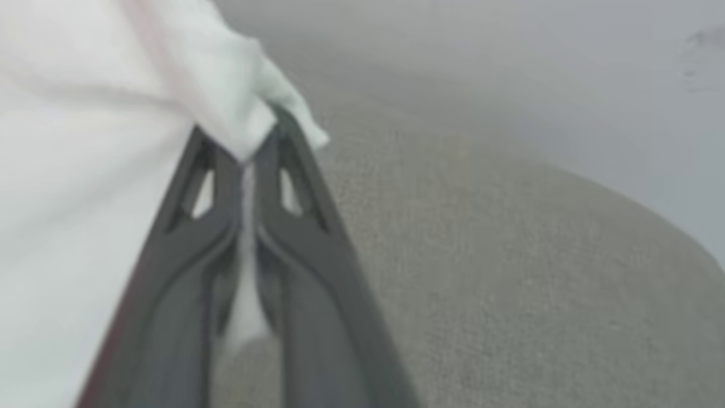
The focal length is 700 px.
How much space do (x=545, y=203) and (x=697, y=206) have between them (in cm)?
31.5

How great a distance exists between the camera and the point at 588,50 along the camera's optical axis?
56.5 cm

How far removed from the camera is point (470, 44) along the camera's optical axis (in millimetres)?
578

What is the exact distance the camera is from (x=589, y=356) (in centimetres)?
37.7

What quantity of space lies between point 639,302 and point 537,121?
255mm

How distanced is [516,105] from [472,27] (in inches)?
3.57

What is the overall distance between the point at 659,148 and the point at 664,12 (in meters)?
0.144

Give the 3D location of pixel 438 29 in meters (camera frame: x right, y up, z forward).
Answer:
(0.062, 0.144, 0.572)

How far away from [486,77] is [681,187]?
0.682 ft

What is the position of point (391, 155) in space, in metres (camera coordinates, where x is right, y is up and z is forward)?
(0.016, 0.029, 0.415)

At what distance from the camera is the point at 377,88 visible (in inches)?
24.91

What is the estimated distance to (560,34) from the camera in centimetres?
55.8

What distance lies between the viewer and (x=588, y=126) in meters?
0.628

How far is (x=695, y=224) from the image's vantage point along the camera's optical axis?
0.699 meters

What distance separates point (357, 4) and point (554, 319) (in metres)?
0.304

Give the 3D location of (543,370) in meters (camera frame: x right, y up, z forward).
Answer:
(0.083, -0.077, 0.363)

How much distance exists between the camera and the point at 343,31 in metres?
0.591

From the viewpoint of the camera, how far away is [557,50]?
1.870 ft
